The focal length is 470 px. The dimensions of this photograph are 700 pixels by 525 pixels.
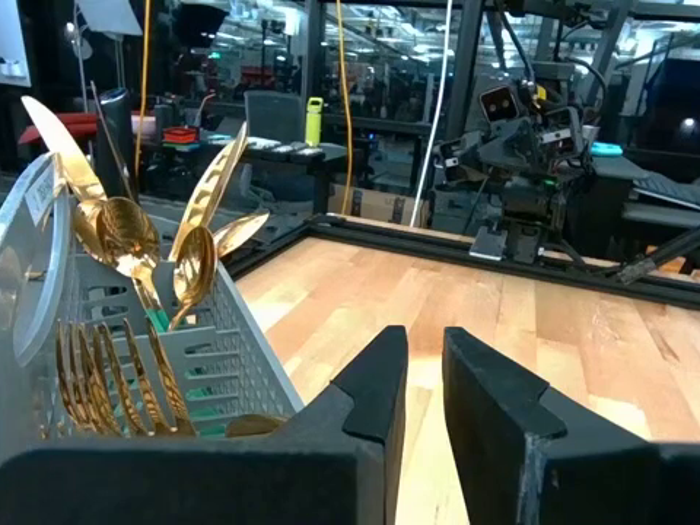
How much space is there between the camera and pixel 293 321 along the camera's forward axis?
0.539 m

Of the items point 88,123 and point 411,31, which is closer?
point 88,123

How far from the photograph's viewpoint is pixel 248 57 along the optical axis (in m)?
3.545

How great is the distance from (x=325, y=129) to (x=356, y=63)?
0.818 metres

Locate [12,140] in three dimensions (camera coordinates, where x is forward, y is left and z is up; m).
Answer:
(3.781, 2.640, 0.953)

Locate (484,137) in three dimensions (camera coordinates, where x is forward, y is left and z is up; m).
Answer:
(0.612, -0.177, 0.163)

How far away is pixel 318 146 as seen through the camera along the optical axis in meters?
2.526

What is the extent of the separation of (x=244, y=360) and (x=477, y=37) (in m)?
1.033

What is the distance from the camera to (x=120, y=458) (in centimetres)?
3.5

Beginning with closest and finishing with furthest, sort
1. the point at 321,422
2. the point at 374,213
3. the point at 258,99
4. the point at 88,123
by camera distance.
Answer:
1. the point at 321,422
2. the point at 88,123
3. the point at 258,99
4. the point at 374,213

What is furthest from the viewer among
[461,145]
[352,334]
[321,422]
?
[461,145]

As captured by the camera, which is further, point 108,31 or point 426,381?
point 108,31

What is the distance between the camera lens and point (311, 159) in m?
2.151

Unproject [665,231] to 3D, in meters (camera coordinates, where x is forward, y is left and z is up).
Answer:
(0.982, -0.679, 0.068)

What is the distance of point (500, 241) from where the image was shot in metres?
0.817

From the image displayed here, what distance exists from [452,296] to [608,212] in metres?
0.592

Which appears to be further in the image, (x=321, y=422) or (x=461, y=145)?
(x=461, y=145)

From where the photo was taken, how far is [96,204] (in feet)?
0.994

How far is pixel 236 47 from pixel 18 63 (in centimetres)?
153.8

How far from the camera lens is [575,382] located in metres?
0.461

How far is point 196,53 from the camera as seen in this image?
3.562m

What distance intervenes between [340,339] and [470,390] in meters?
0.433

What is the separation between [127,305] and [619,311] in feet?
2.002
